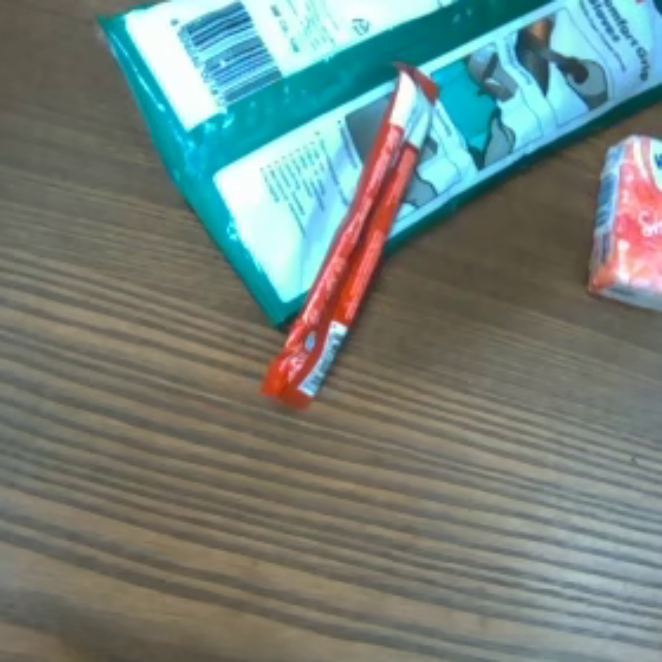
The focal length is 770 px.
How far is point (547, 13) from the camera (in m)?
0.36
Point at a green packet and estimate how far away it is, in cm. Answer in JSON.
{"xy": [249, 154], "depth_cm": 31.2}
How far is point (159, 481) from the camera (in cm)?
31.1
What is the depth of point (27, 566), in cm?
29.6
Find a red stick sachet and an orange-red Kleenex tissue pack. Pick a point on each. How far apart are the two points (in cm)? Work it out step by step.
Red stick sachet: at (353, 232), depth: about 31.3 cm
Orange-red Kleenex tissue pack: at (653, 223), depth: about 35.0 cm
Offset in the image plane: about 14.0 cm
Depth offset = 35.0 - 31.3 = 3.7 cm
Total distance = sqrt(offset in the image plane^2 + depth offset^2) = sqrt(14.0^2 + 3.7^2) = 14.5 cm
